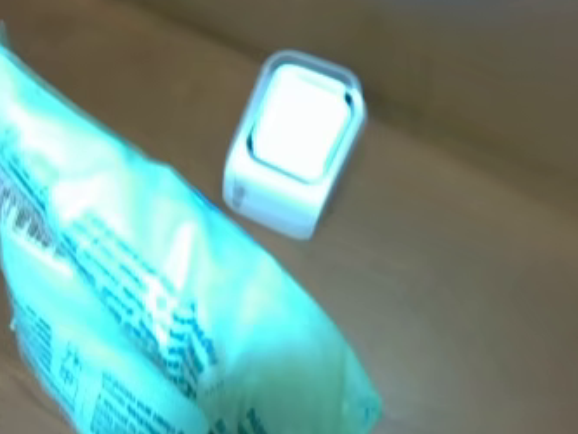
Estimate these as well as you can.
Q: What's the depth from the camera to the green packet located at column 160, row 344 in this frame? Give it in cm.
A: Approx. 8.8 centimeters.
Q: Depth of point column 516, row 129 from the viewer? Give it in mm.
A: Approx. 515 millimeters.
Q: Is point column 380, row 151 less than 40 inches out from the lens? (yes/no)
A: Yes.
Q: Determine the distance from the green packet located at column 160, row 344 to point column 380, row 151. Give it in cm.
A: Approx. 49.4 centimeters.
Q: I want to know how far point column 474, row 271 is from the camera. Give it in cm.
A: Approx. 51.4 centimeters.
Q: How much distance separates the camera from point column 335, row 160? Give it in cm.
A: Approx. 47.0 centimeters.
